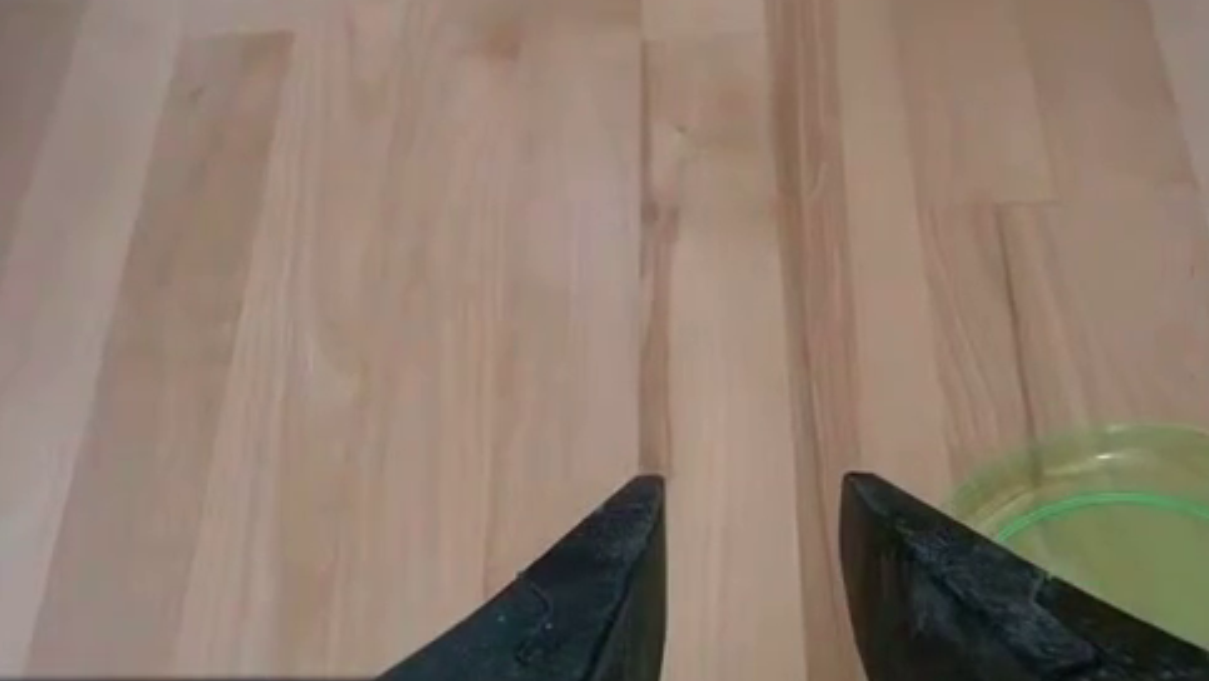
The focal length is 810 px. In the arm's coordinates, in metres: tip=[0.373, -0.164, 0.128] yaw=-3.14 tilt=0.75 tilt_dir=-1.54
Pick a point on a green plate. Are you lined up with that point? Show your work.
Green plate: at (1125, 574)
Spot straight below the gripper: (733, 624)
Offset right in the picture ~ 0.110 m
Offset up in the picture ~ 0.012 m
Picture right, in the arm's axes = (cos(yaw), sin(yaw)) = (cos(-3.14), sin(-3.14)) = (-1.000, -0.002)
Picture up, in the arm's axes = (-sin(yaw), cos(yaw)) = (0.002, -1.000)
Move = offset right * picture right + offset up * picture up = 0.110 * (-1.000, -0.002) + 0.012 * (0.002, -1.000) = (-0.110, -0.012) m
Goal = tip + move = (0.373, -0.164) + (-0.110, -0.012) = (0.263, -0.176) m
Distance to move = sqrt((-0.110)**2 + (-0.012)**2) = 0.111 m
Lined up (within 0.02 m)? 0.111 >= 0.02, so no
